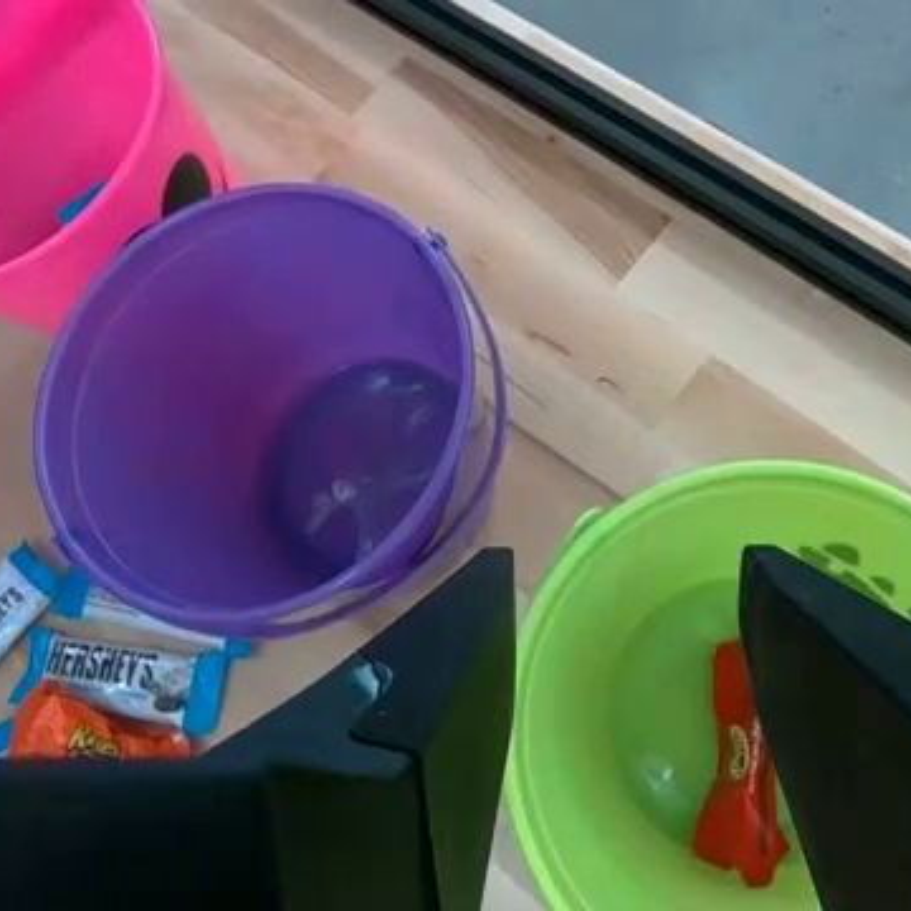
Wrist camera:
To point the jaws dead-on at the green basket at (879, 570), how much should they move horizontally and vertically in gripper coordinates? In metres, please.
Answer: It's 0.088 metres right and 0.071 metres down.
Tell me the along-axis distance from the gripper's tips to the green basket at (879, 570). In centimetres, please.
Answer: 13.7 centimetres forward.
